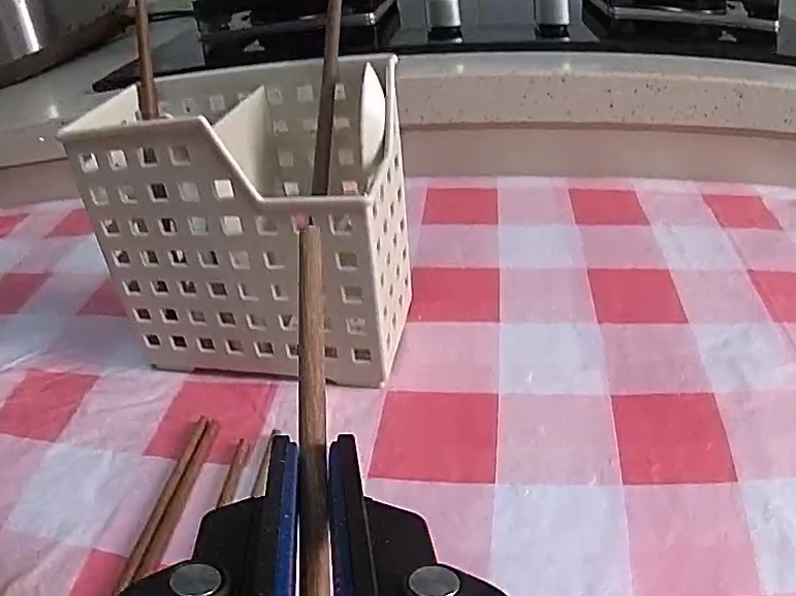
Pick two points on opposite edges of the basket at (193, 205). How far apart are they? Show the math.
True size ≈ 16.2 cm
Opposite edges: (224, 69), (247, 371)
Size in the image = √((247 - 224)² + (371 - 69)²) = 303 px
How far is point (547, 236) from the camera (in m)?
0.412
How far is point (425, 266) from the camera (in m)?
0.405
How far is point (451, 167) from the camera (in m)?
0.503
